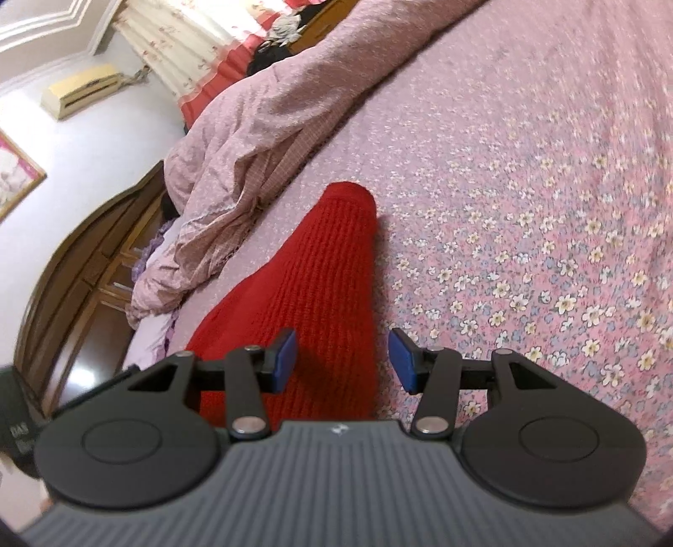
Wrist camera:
- Find the distance between the dark wooden headboard @ <80, 269> and the camera. Measure in centimetres.
- 114.9 cm
- Looking at this photo, what's the depth of point <471, 245>? Measure in centimetres.
- 20.8 cm
- Looking at this photo, what's the depth of point <487, 250>? Measure in centimetres.
- 19.4 cm
- What distance is point <233, 221> from the camera at? Measure in centimetres.
- 71.4 cm
